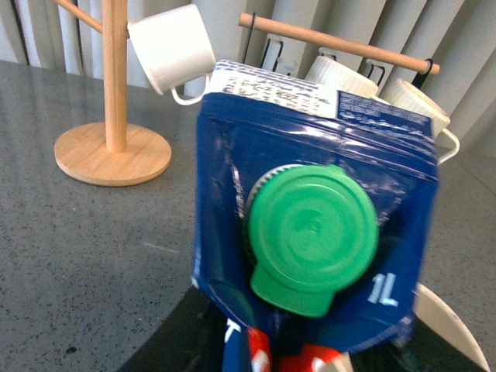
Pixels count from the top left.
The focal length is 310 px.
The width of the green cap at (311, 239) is 2.9 centimeters.
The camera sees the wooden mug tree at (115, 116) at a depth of 33.4 centimeters.
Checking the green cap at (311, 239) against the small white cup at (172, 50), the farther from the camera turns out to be the small white cup.
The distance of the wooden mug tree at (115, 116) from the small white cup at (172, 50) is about 10.2 centimeters.
